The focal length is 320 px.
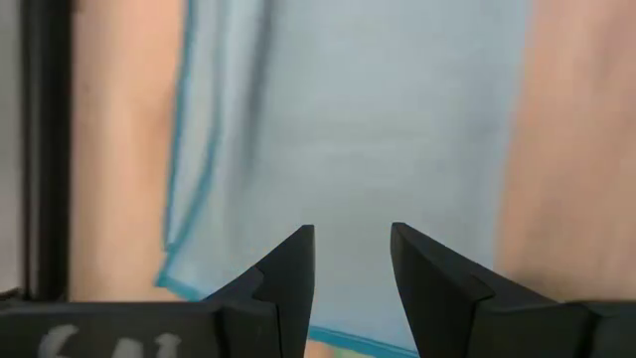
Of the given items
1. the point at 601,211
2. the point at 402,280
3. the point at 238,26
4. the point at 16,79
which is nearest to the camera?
the point at 402,280

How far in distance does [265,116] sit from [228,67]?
0.113ft

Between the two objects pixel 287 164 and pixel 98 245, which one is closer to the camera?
pixel 287 164

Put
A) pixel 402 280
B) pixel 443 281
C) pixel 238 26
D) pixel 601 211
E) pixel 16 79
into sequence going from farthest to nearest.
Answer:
pixel 16 79 → pixel 238 26 → pixel 601 211 → pixel 402 280 → pixel 443 281

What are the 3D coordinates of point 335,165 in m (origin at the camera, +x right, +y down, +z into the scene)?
(0.007, -0.008, 0.157)

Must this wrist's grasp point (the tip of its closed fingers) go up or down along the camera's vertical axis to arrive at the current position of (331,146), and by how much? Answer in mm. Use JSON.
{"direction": "up", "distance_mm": 36}

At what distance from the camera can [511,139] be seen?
0.130 meters

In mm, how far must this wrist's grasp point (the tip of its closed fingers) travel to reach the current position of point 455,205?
58

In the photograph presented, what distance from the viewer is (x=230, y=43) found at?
168mm

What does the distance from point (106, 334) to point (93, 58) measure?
0.223 metres

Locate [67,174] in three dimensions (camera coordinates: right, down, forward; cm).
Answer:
(-17.3, -0.5, 21.7)

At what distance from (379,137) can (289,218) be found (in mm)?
62

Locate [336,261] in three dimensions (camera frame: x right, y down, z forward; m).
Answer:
(0.008, 0.040, 0.162)

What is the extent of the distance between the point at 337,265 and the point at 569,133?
0.114 m

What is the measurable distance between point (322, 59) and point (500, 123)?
8.3 cm

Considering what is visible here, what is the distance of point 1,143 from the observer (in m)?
0.206

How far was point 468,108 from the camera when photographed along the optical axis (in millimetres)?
134

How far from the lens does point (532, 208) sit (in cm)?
13.1

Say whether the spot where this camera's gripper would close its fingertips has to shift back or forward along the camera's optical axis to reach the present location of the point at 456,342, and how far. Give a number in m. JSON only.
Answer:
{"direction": "back", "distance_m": 0.045}

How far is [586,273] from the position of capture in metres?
0.127

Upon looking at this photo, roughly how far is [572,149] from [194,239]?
0.630 feet

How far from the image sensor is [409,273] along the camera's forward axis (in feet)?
0.285

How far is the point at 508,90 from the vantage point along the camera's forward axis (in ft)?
0.422

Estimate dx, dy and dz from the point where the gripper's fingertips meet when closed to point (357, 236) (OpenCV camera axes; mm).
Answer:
(8, 7, 48)

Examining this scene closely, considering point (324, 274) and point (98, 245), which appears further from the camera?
point (98, 245)

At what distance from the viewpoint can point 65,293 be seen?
23.2 cm
